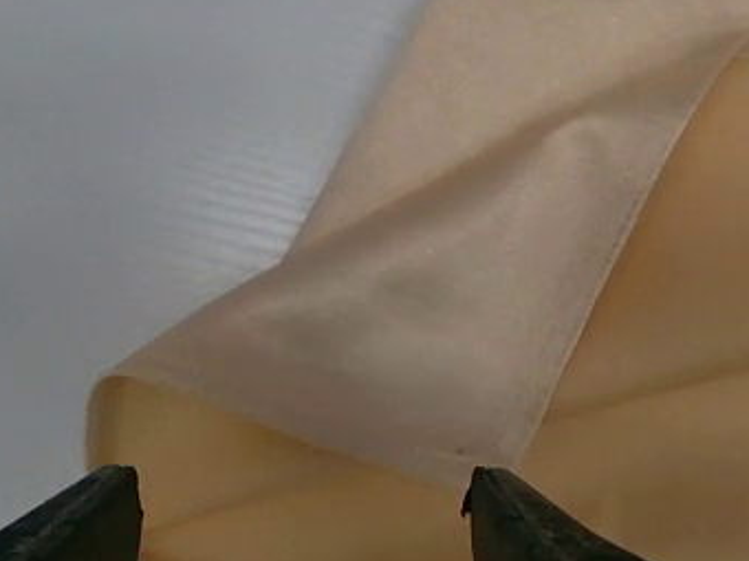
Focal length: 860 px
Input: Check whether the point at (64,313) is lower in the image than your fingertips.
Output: No.
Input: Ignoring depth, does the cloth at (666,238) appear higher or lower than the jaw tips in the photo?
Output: Higher.
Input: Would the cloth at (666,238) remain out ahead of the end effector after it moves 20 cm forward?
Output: No.
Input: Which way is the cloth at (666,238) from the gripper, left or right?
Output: Right.
